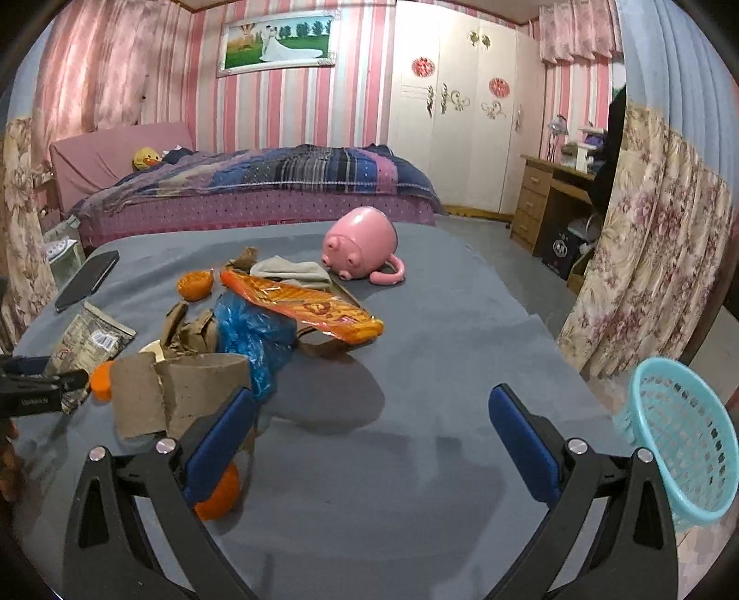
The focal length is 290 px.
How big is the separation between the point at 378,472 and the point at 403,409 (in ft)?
0.174

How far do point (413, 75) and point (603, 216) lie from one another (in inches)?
76.13

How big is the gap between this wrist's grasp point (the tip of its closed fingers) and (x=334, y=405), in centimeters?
7.5

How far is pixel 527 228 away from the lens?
6.411 feet

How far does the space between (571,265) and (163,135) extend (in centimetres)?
372.9

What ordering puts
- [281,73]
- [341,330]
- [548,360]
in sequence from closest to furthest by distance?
[341,330] → [548,360] → [281,73]

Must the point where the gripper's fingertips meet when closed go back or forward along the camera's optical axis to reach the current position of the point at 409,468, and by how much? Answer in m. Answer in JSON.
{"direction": "forward", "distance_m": 0.023}

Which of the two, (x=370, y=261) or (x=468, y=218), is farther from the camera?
(x=468, y=218)

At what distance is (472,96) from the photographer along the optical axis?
198.3cm

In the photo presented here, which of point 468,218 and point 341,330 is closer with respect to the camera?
point 341,330

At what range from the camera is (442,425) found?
0.180m

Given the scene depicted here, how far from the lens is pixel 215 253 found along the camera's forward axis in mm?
346

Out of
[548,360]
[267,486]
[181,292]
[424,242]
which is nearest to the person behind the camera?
[267,486]

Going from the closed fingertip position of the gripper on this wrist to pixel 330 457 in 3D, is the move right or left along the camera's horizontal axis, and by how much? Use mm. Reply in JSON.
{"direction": "left", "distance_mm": 25}

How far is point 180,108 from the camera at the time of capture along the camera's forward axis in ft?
7.064

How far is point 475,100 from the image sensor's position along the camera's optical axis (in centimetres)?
200.4

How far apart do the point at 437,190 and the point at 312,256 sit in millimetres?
2440

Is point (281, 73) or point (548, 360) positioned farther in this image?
point (281, 73)

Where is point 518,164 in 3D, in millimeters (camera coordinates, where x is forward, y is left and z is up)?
(2331, -1492, 1392)

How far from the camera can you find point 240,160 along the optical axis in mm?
1380

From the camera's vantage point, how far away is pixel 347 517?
124mm

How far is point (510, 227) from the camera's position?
2460 millimetres

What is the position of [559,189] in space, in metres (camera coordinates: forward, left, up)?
(1.526, -1.296, 0.781)

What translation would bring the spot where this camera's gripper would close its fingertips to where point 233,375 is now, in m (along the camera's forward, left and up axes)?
(0.008, 0.075, -0.003)

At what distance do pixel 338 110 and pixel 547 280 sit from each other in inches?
101.84

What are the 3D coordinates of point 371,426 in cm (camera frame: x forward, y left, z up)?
(17.8, -0.1, -8.2)

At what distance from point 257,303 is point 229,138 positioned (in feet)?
10.932
